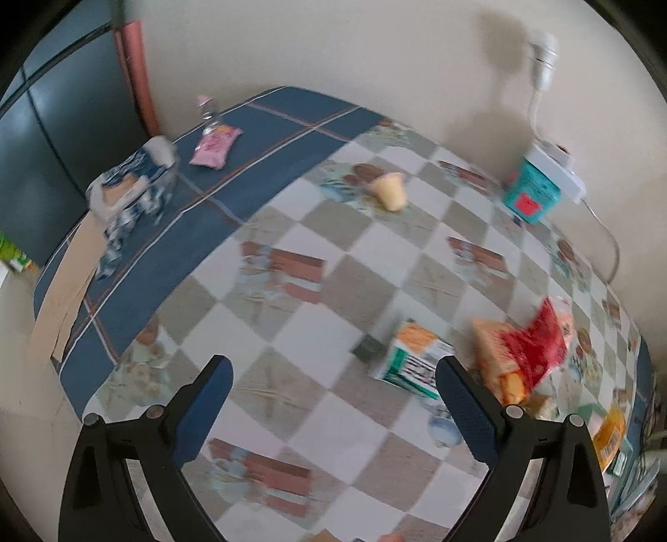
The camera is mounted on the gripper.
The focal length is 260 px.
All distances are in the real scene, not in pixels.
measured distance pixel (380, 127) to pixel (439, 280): 0.311 metres
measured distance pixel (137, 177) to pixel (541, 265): 0.611 metres
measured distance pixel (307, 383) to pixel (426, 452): 0.129 metres
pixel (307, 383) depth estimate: 0.209 metres
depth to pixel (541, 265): 0.299 metres
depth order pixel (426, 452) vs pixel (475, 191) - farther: pixel (475, 191)
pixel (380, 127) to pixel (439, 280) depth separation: 0.128 metres
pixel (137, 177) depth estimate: 0.257 metres
